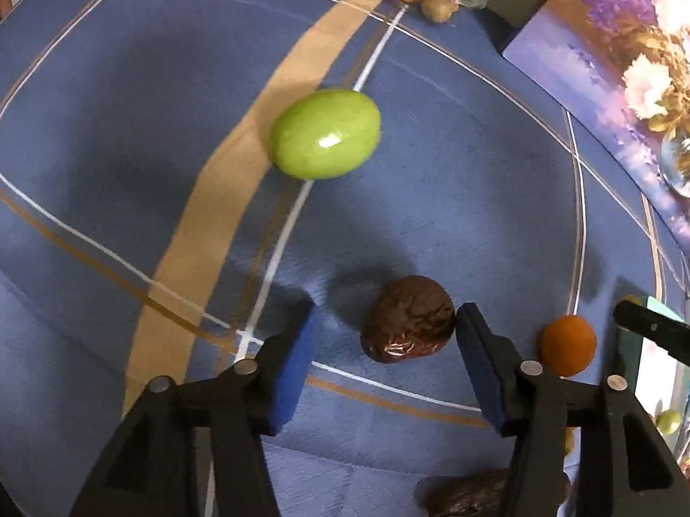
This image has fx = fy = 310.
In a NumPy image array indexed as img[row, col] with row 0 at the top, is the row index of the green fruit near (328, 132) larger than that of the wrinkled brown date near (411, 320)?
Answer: no
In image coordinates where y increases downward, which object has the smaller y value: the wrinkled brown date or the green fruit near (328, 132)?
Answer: the green fruit
